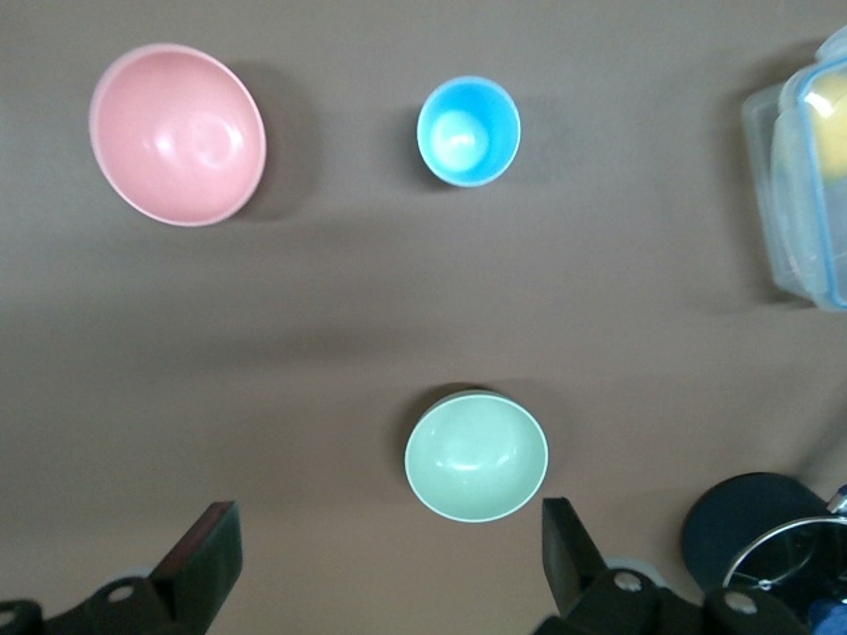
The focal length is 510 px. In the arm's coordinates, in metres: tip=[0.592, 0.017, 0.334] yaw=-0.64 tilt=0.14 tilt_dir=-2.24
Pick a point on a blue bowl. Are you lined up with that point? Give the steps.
Blue bowl: pixel (469, 122)
Where the gripper would land: (413, 293)
Error right in the picture: about 0.052 m
Error up in the picture: about 0.153 m
Picture right, in the arm's axes = (cos(yaw), sin(yaw)) = (cos(-0.64), sin(-0.64)) = (0.802, -0.597)
Picture up, in the arm's axes = (-sin(yaw), cos(yaw)) = (0.597, 0.802)
Move = error right * picture right + error up * picture up = 0.052 * (0.802, -0.597) + 0.153 * (0.597, 0.802) = (0.133, 0.092) m
Target = tip + move = (0.592, 0.017) + (0.133, 0.092) = (0.725, 0.109) m
Distance to move = sqrt(0.133^2 + 0.092^2) = 0.162 m
Lined up (within 0.02 m)? 0.162 >= 0.02, so no
